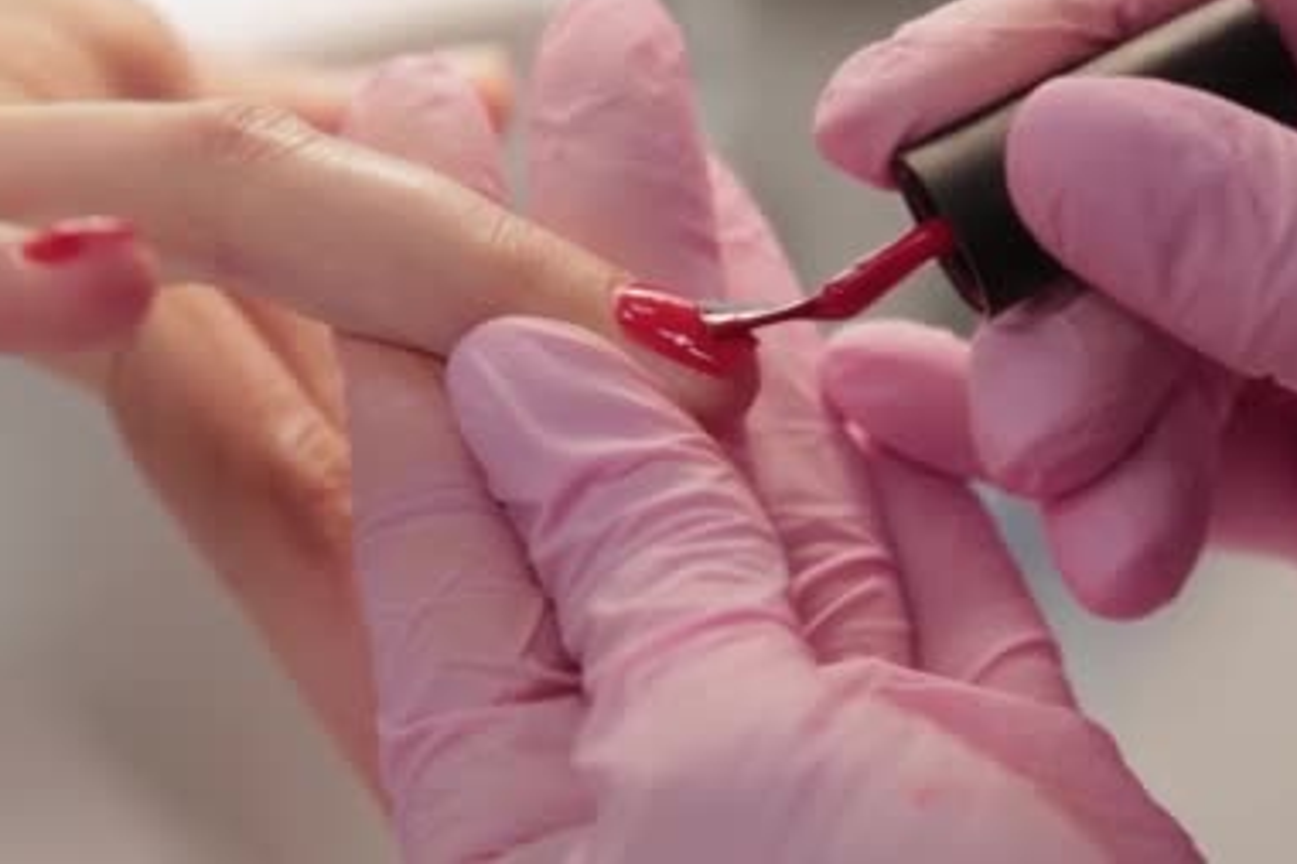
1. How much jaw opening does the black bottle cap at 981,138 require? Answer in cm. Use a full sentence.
The black bottle cap at 981,138 is roughly 1.6 cm across.
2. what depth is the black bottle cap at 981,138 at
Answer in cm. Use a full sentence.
The black bottle cap at 981,138 has a depth from the camera of 28.2 cm.
